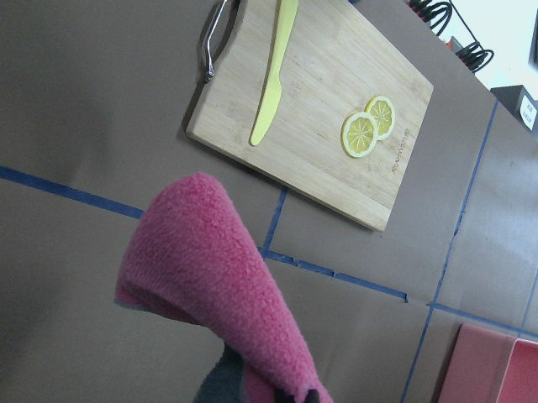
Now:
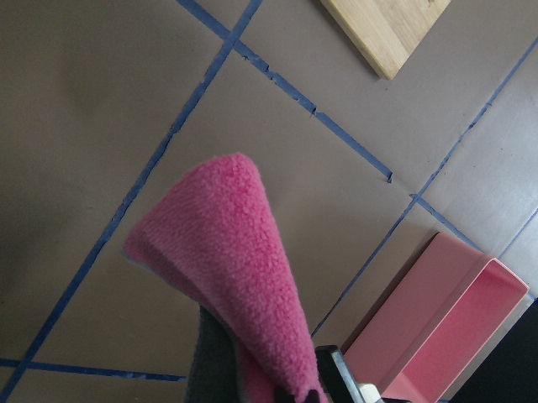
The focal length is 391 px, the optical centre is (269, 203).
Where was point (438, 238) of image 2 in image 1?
[463, 329]
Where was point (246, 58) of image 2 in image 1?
[276, 259]
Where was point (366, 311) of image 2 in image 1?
out of view
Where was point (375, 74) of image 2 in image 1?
[370, 230]
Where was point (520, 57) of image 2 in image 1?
[473, 170]
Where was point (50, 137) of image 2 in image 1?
[151, 373]
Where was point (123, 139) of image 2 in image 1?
[201, 353]
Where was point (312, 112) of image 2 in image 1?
[332, 276]
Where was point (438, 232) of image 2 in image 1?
[461, 325]
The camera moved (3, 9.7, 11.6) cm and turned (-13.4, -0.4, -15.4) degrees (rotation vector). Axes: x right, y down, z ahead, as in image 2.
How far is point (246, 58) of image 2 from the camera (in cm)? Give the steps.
Match in image 1: (276, 259)
Lens distortion: small
Without the rotation = (276, 259) rotated by (13.4, 0.4, 15.4) degrees = (276, 168)
Disparity in y = 168 − 58 = 110 px
Pixels from centre = 168 − 203 = -35 px
Depth = (focal length × move down − pixels from centre × move ahead) / disparity = (391 × 9.7 − (-35) × 11.6) / 110 = (3792.7 − (-406)) / 110 = 4198.7 / 110 = 38.2 cm
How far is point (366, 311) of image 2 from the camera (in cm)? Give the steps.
Match in image 1: out of view, so can't triangulate
Depth by eye ≈ 70.2 cm
